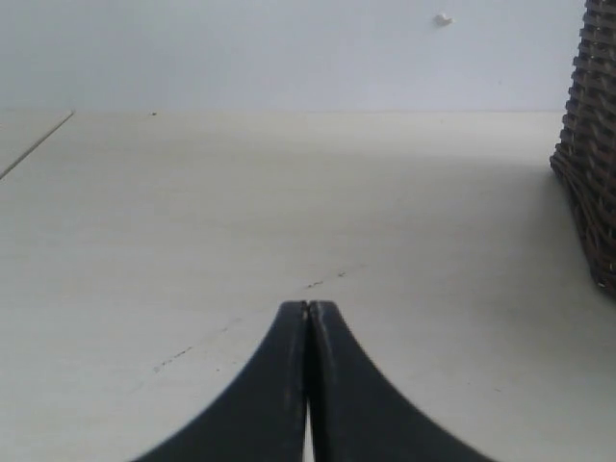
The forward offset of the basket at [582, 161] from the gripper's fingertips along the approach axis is 34.6 centimetres.
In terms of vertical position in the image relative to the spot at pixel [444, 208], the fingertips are further down.
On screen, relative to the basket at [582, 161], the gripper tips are lower.
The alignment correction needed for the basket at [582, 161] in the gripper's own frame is 26.4 centimetres to the right and 4.6 centimetres down.
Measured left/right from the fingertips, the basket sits 26.4 centimetres to the right.
